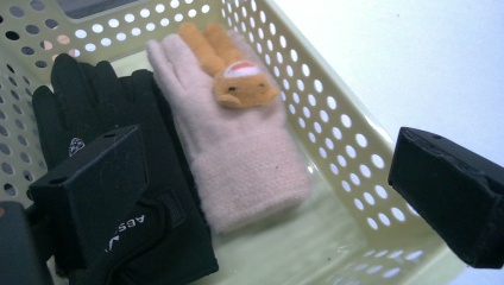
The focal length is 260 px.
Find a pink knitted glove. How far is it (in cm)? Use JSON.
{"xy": [244, 157], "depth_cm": 17.1}
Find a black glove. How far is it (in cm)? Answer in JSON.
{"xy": [96, 103], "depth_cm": 20.2}
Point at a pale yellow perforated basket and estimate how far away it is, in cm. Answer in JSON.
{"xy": [354, 239], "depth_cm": 19.0}
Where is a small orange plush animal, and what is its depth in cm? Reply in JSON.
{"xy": [244, 89], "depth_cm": 17.5}
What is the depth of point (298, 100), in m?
0.204
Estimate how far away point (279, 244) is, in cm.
18.7
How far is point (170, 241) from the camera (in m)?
0.157
